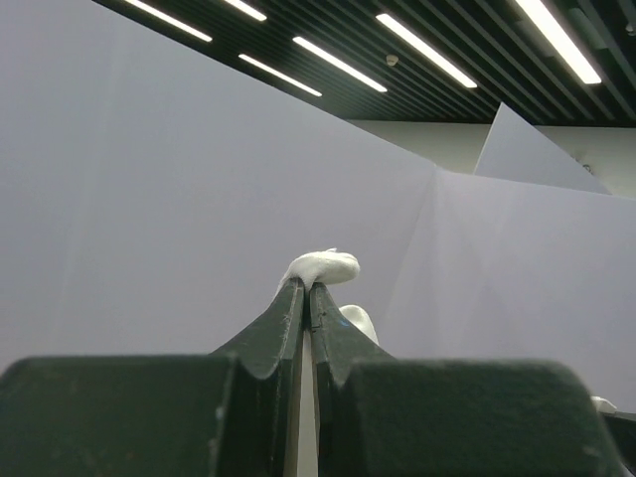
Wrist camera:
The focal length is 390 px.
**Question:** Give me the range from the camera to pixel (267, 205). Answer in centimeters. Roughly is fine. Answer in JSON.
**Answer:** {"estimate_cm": 86}

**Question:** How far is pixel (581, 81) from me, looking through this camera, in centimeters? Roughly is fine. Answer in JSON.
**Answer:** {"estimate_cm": 333}

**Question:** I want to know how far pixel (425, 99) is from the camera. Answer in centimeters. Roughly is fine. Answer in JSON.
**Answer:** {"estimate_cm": 429}

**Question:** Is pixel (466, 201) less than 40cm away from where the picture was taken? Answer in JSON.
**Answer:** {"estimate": false}

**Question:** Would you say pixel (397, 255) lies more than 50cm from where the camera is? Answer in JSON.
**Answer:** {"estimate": true}

